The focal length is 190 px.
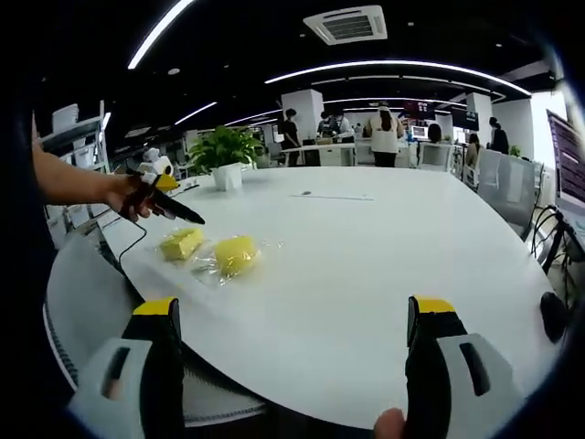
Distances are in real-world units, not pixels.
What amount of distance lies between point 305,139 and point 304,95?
53.55 inches

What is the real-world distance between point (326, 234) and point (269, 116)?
19.979ft

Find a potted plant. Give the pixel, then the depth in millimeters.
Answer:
[224,148], 818 millimeters

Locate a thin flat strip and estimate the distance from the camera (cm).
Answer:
[334,196], 66.0 cm

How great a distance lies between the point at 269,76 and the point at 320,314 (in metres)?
4.847

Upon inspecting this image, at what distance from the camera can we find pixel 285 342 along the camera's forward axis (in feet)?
0.605

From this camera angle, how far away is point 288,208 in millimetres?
593

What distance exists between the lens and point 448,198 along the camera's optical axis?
519 millimetres

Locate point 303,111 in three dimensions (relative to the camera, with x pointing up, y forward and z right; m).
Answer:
(3.053, 4.989, 0.292)

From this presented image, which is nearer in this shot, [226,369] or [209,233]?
[226,369]

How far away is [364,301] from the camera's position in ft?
0.740

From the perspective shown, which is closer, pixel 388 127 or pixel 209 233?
pixel 209 233

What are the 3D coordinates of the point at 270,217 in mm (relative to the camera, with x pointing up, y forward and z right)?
(-2, 548, -68)

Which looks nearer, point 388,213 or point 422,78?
point 388,213

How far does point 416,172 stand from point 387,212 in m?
0.686

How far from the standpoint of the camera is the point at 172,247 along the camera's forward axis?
1.183 ft

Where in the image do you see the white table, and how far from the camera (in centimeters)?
[366, 265], 29.5 centimeters

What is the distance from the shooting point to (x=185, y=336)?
7.41 inches

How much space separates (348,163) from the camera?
346.7cm

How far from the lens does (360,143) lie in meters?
3.088
